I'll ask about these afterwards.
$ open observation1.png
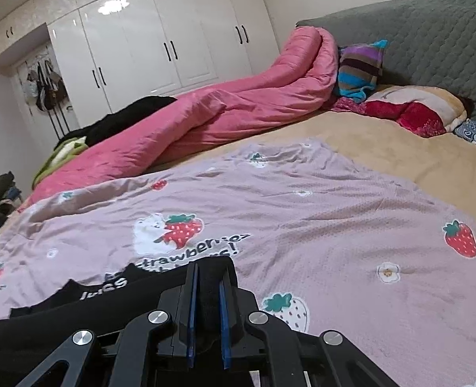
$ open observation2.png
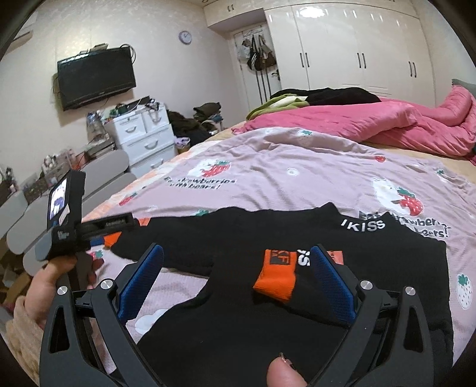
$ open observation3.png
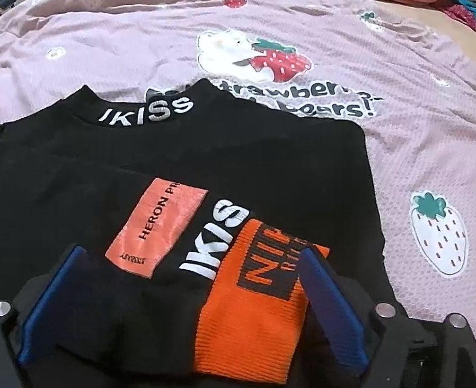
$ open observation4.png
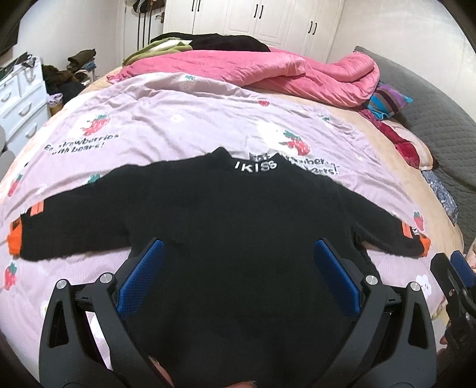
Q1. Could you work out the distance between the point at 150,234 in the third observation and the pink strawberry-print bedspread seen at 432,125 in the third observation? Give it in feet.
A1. 0.9 feet

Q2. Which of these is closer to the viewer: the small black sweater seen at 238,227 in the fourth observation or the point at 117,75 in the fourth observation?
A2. the small black sweater seen at 238,227 in the fourth observation

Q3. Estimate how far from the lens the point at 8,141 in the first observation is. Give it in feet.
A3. 6.1 feet

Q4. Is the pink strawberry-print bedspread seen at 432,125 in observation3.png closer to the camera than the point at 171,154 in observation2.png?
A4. yes

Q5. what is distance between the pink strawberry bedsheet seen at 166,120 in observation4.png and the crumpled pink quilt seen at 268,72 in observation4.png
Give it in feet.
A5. 1.8 feet

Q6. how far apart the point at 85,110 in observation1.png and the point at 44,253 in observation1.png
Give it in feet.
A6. 7.5 feet

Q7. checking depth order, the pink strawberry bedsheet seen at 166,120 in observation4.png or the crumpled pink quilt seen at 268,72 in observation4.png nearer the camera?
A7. the pink strawberry bedsheet

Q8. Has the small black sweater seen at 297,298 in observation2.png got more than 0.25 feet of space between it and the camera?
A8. yes

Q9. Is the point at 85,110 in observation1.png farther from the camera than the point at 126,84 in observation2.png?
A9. yes

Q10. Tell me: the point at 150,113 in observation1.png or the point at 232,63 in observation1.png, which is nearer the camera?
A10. the point at 150,113 in observation1.png

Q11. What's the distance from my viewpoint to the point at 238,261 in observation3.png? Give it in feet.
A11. 0.5 feet

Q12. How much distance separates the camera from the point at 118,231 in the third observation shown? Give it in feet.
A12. 0.6 feet

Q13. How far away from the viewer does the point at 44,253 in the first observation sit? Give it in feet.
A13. 1.5 feet

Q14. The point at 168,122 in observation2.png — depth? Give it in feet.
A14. 5.1 feet

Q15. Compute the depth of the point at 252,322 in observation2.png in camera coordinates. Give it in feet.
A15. 0.6 feet

